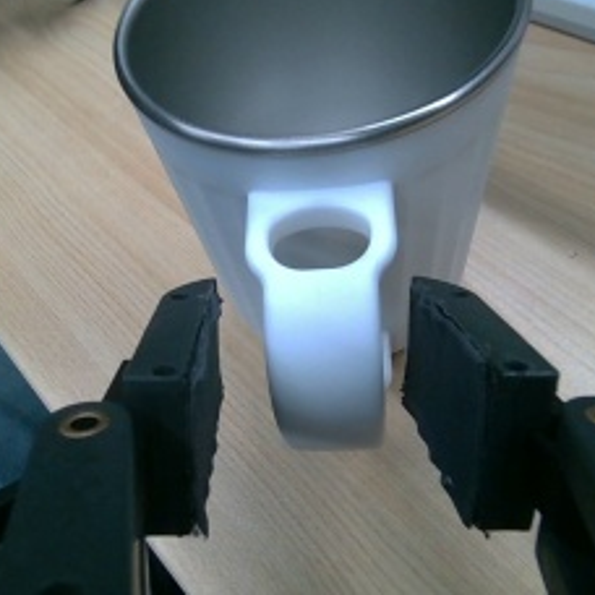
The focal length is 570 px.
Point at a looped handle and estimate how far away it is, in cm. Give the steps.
Pixel: (319, 233)
Edges: (320, 189), (320, 447)
Span in the image = 447 - 189 = 258 px
True span: about 4.7 cm
Distance from the camera = focal length * true span / span in the image = 570 * 4.7 / 258 = 10.4 cm
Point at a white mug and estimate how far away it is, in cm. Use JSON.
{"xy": [317, 79], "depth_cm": 15.1}
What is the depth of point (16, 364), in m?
0.20
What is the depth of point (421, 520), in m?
0.15
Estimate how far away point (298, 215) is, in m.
0.10
